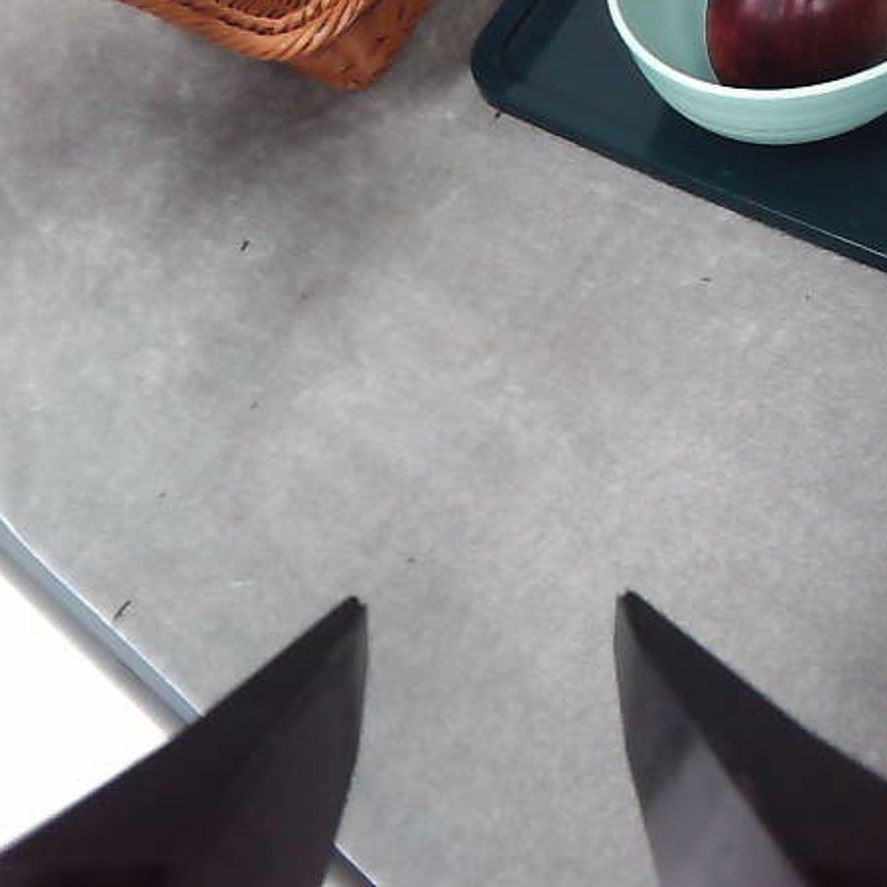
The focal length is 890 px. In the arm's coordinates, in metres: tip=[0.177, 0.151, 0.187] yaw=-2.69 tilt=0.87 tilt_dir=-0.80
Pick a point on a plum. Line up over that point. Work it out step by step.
Plum: at (801, 6)
Going straight down, the gripper lands at: (678, 737)
Gap right in the image ≈ 0.065 m
Gap up in the image ≈ 0.205 m
Image right, in the arm's axes = (cos(yaw), sin(yaw)) = (cos(-2.69), sin(-2.69)) = (-0.900, -0.436)
Image up, in the arm's axes = (-sin(yaw), cos(yaw)) = (0.436, -0.900)
Move = gap right · image right + gap up · image up = 0.065 · (-0.900, -0.436) + 0.205 · (0.436, -0.900) = (0.031, -0.213) m
Target = tip + move = (0.177, 0.151) + (0.031, -0.213) = (0.208, -0.062) m
Distance to move = √(0.031² + (-0.213)²) = 0.215 m
Lined up already (within 0.02 m)? 0.215 ≥ 0.02, so no
